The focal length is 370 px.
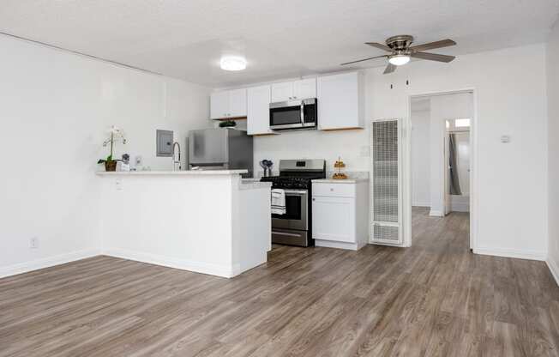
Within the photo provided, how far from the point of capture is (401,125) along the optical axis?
469 centimetres

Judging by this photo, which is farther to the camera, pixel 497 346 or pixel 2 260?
pixel 2 260

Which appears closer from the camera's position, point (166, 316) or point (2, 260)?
point (166, 316)

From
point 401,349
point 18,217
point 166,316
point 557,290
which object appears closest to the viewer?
point 401,349

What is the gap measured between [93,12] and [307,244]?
3.37 meters

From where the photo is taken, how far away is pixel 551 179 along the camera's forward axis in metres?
3.74

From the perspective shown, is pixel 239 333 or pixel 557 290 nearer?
pixel 239 333

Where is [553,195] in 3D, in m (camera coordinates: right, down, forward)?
(2.69, 0.16, 3.63)

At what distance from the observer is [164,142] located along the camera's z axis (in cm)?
527

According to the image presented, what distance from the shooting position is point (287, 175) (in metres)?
5.48

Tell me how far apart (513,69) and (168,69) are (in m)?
4.19

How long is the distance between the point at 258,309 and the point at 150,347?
80 cm

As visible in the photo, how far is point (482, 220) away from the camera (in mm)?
4297

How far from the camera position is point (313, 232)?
479 cm

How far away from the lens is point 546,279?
3326mm

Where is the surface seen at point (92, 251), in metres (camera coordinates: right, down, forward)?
(-2.19, 0.85, 4.32)

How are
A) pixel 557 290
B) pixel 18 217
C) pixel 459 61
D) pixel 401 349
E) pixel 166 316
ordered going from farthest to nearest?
pixel 459 61
pixel 18 217
pixel 557 290
pixel 166 316
pixel 401 349

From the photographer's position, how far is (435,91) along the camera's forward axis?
4.53m

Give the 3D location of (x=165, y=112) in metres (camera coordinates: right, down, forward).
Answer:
(-1.62, -0.94, 5.28)

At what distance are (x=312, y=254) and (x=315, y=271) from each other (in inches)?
29.0

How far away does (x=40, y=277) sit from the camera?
347cm

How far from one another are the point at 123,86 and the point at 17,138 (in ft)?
4.70

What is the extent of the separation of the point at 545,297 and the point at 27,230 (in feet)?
15.4
